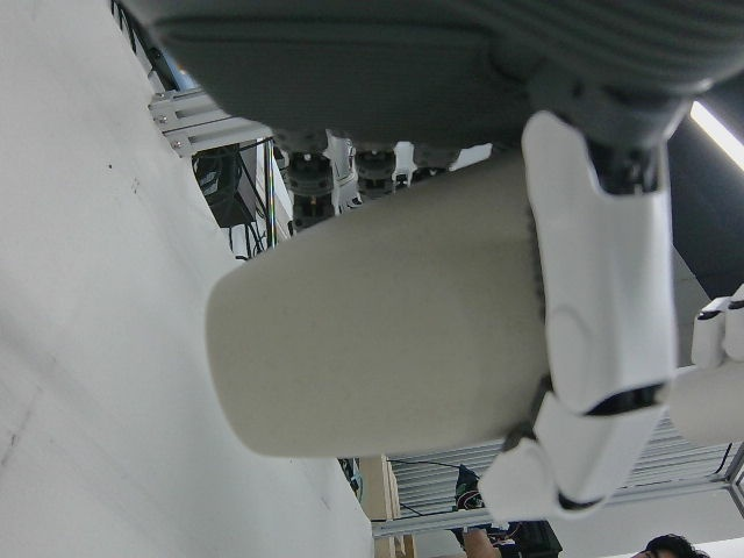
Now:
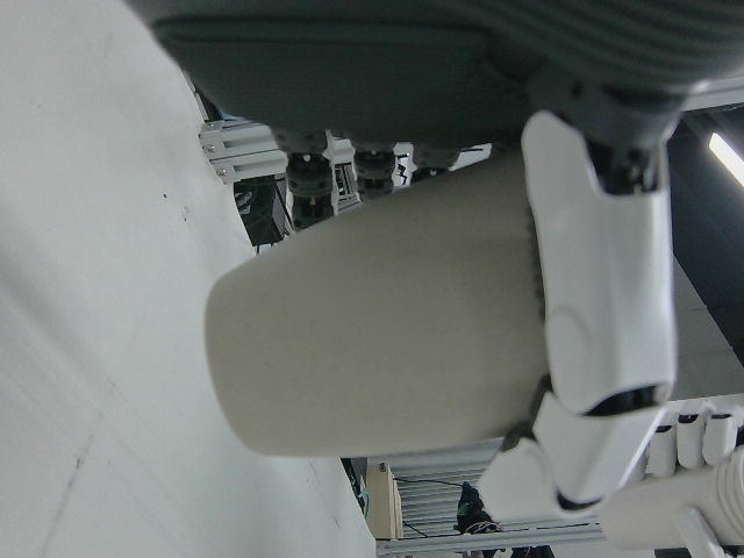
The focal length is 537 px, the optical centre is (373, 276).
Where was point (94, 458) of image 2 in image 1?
[33, 435]
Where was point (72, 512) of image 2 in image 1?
[7, 490]
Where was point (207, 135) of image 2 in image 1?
[158, 105]
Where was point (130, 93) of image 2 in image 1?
[64, 57]
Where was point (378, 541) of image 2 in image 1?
[373, 522]
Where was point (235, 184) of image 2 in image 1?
[194, 158]
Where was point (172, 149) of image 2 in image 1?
[117, 118]
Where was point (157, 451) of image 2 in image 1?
[110, 429]
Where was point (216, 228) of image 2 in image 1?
[174, 203]
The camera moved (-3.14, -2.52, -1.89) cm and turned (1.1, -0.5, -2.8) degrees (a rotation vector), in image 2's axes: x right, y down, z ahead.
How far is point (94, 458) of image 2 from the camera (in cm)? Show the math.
Same point in image 1: (33, 435)
Lens distortion: small
Without the rotation = (33, 435) rotated by (-1.1, 0.5, 2.8) degrees = (30, 429)
Shift in x = 30 − 94 = -64 px
Pixels from centre = 30 − 373 = -343 px
Depth = (focal length × move right − pixels from centre × move ahead) / shift = (537 × (-3.14) − (-343) × (-1.89)) / (-64) = (-1686.18 − 648.27) / (-64) = -2334.45 / (-64) = 36.5 cm
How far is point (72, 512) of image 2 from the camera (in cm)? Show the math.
Same point in image 1: (7, 490)
Lens distortion: small
Without the rotation = (7, 490) rotated by (-1.1, 0.5, 2.8) degrees = (1, 483)
Shift in x = 1 − 72 = -71 px
Pixels from centre = 1 − 373 = -372 px
Depth = (focal length × move right − pixels from centre × move ahead) / shift = (537 × (-3.14) − (-372) × (-1.89)) / (-71) = (-1686.18 − 703.08) / (-71) = -2389.26 / (-71) = 33.7 cm
